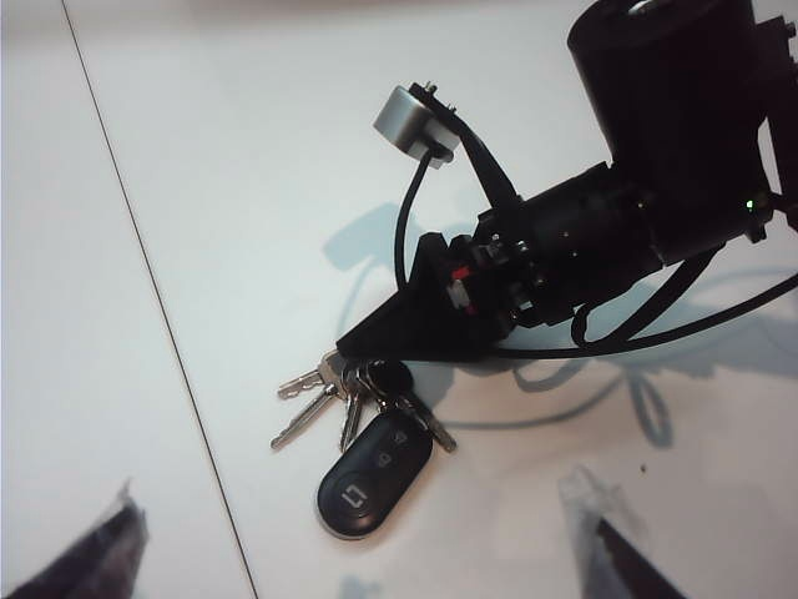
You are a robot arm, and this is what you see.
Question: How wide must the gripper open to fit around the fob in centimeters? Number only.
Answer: 3.5

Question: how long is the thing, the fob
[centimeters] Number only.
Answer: 6.7

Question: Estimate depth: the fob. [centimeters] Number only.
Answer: 27.3

